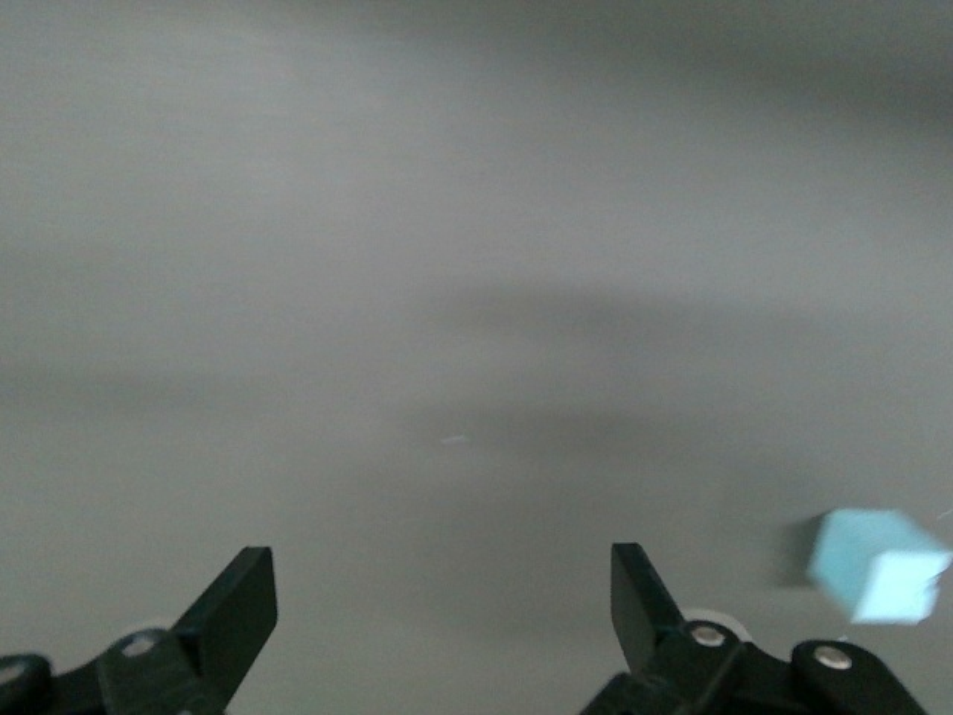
Give me the fingertip distance to the blue block seen at (877, 563).
Estimated at 0.412 m.

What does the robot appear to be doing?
Possibly reaching to pick something up

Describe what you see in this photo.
Two black gripper fingers with metal screws reach in from the bottom edge, spread apart over a plain grey surface. A light blue block sits at the lower right, beyond the right finger. The rest of the surface is mostly bare, with soft shadows and a few faint marks.

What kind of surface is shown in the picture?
It is a plain, smooth grey surface with soft shadows across it.

